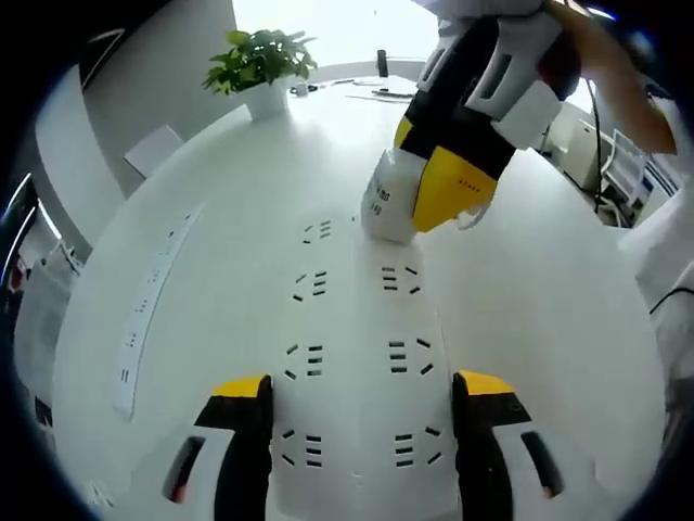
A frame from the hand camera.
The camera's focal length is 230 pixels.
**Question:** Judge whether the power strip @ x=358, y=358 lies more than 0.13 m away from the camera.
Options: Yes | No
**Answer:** No

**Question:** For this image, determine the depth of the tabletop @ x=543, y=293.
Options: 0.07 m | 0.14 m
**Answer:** 0.14 m

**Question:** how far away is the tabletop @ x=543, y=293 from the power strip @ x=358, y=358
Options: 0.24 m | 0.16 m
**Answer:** 0.16 m

